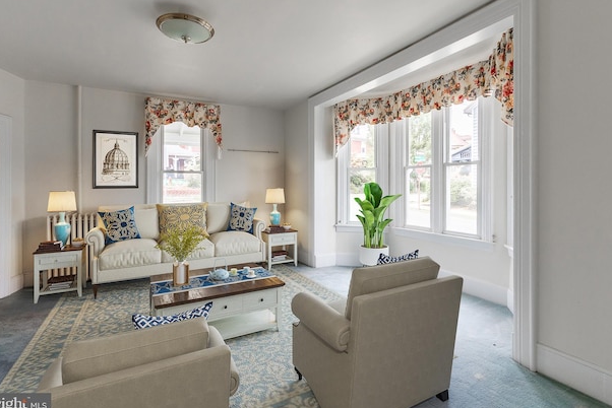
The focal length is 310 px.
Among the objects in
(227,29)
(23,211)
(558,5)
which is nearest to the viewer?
(558,5)

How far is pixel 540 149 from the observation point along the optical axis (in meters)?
2.09

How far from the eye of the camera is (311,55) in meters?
3.25

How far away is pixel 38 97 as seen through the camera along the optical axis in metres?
4.01

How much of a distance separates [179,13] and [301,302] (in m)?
2.39

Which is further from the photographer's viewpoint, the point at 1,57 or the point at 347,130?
the point at 347,130

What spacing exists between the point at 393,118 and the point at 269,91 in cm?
181

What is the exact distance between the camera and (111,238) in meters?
3.92

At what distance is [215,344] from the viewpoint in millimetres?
1237

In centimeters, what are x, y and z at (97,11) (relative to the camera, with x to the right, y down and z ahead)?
(-164, -151, 241)

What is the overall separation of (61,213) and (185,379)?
12.4 ft

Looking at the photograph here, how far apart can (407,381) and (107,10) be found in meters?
3.31

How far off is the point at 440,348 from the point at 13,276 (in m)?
4.78

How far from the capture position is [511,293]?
10.3 ft

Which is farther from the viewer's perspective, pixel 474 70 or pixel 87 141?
pixel 87 141

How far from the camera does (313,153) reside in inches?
186

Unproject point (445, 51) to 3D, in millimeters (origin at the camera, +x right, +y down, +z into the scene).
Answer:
(1254, -1374, 2764)

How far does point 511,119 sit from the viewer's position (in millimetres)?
2616

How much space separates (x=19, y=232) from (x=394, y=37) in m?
4.95

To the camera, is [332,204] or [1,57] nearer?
[1,57]

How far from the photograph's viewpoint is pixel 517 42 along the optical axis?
216 centimetres

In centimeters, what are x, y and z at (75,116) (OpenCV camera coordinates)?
(-314, -120, 422)

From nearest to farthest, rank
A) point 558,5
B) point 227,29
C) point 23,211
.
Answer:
point 558,5
point 227,29
point 23,211
